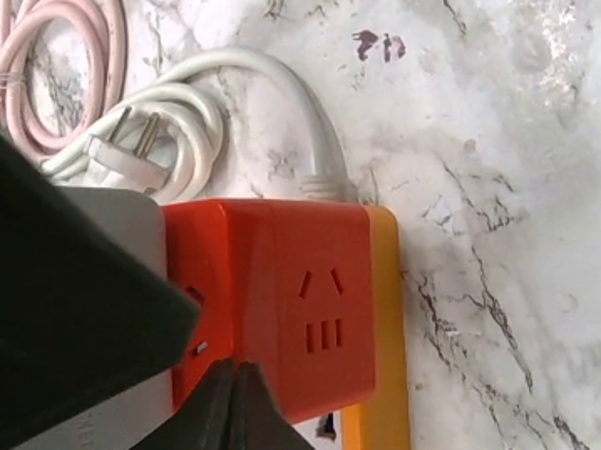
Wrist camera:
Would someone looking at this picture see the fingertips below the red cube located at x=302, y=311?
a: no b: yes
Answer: b: yes
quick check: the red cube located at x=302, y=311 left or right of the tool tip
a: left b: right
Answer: b: right
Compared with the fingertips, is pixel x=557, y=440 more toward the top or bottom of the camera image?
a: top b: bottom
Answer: b: bottom
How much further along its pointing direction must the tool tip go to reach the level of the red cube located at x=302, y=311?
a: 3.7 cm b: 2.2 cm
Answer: b: 2.2 cm
